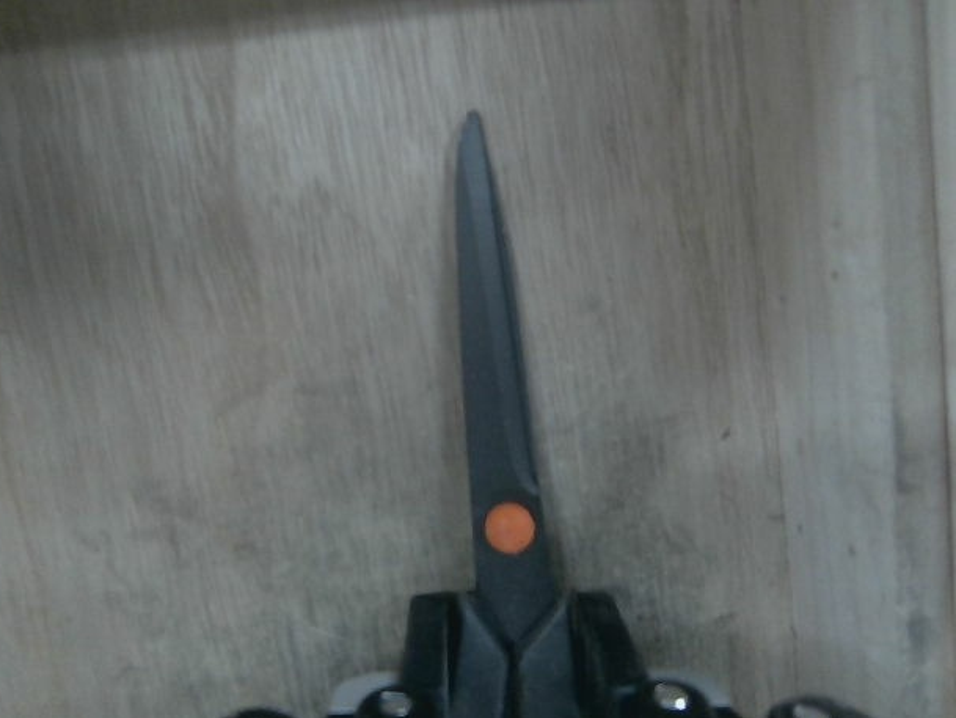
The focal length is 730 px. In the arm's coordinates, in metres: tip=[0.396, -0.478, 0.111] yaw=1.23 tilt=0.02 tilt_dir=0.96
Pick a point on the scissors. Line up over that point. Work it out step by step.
Scissors: pixel (521, 665)
Spot straight below the gripper: (511, 640)
Error right in the image ≈ 0.001 m
Error up in the image ≈ 0.003 m
Image right, in the arm's axes = (cos(yaw), sin(yaw)) = (cos(1.23), sin(1.23)) = (0.334, 0.942)
Image up, in the arm's axes = (-sin(yaw), cos(yaw)) = (-0.942, 0.334)
Move = error right × image right + error up × image up = 0.001 × (0.334, 0.942) + 0.003 × (-0.942, 0.334) = (-0.002, 0.002) m
New position = tip + move = (0.396, -0.478) + (-0.002, 0.002) = (0.394, -0.476) m
Distance to move = √((-0.002)² + 0.002²) = 0.003 m
Lined up to begin with (within 0.02 m)? 0.003 < 0.02, so yes
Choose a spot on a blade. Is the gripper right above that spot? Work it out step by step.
Blade: pixel (518, 594)
Spot straight below the gripper: (511, 640)
Error right in the image ≈ 0.001 m
Error up in the image ≈ 0.016 m
Image right, in the arm's axes = (cos(yaw), sin(yaw)) = (cos(1.23), sin(1.23)) = (0.334, 0.942)
Image up, in the arm's axes = (-sin(yaw), cos(yaw)) = (-0.942, 0.334)
Move = error right × image right + error up × image up = 0.001 × (0.334, 0.942) + 0.016 × (-0.942, 0.334) = (-0.015, 0.006) m
New position = tip + move = (0.396, -0.478) + (-0.015, 0.006) = (0.381, -0.472) m
Distance to move = √((-0.015)² + 0.006²) = 0.016 m
Lined up (within 0.02 m)? 0.016 < 0.02, so yes
